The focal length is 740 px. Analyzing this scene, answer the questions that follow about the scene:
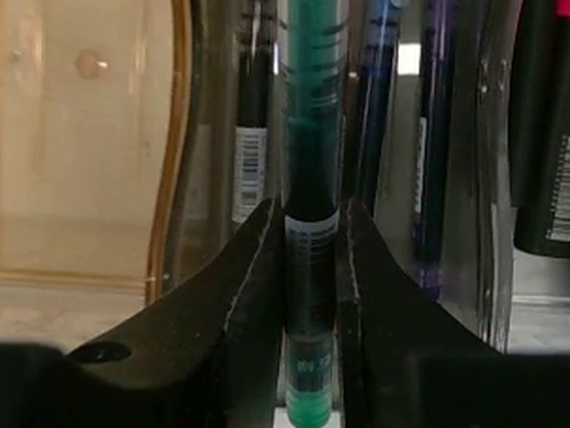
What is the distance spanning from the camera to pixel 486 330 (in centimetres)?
18.1

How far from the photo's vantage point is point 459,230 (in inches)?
8.89

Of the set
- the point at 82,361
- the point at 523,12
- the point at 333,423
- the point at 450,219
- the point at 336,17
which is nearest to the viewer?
the point at 82,361

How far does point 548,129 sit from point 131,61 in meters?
0.13

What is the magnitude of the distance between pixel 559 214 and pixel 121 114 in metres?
0.14

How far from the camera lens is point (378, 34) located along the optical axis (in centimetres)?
21.8

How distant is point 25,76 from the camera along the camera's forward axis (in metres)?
0.24

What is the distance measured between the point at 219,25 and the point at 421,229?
0.288ft

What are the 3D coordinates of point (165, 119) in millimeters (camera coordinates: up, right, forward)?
(30, -38, 238)

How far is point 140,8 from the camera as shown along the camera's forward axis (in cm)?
23.2

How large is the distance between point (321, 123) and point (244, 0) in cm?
12.2

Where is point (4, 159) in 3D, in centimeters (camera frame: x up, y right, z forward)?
(1.8, -9.0, 24.5)

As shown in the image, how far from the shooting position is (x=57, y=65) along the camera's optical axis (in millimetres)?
237

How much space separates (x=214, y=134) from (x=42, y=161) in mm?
63

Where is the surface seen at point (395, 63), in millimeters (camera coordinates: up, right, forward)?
(47, 34, 226)

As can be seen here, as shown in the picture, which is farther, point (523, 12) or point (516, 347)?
point (516, 347)

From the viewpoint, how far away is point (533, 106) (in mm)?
208

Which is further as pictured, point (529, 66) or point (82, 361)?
point (529, 66)

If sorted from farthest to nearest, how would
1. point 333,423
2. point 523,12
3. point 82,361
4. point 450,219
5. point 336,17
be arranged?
point 333,423
point 450,219
point 523,12
point 336,17
point 82,361

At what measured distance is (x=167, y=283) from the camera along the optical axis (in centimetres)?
18.3

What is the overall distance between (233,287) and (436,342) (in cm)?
2.9

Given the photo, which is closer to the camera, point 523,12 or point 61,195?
point 523,12

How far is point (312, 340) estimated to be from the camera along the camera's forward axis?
0.448 feet
